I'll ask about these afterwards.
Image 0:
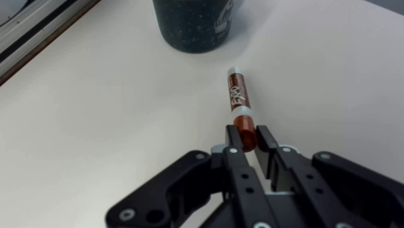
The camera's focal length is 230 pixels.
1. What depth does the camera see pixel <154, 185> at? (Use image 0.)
0.098 m
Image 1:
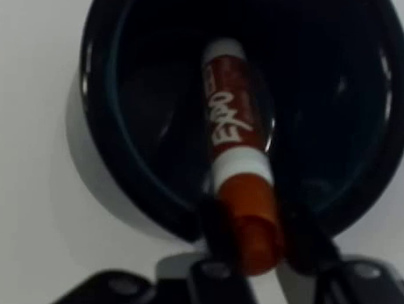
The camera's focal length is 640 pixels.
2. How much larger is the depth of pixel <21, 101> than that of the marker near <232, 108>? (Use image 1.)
0.058 m
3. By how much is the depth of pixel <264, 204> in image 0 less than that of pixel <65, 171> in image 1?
0.181 m
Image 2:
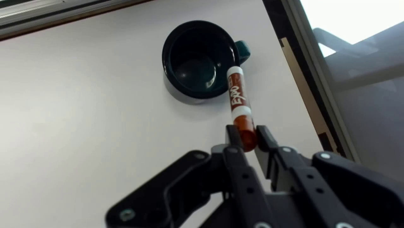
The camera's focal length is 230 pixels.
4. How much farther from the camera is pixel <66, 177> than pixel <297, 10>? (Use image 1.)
0.043 m
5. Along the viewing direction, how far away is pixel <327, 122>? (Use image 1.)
0.216 m
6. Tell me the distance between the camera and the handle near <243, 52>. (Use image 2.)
0.344 m
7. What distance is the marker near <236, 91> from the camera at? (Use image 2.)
0.195 m
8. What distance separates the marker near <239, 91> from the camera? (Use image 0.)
0.201 m
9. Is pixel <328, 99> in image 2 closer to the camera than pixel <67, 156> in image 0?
no
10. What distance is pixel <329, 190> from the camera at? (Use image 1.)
0.196 m
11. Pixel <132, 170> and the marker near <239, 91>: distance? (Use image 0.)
0.134 m
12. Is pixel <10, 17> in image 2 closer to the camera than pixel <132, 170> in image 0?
no
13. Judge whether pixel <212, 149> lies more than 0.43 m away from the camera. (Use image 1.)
no
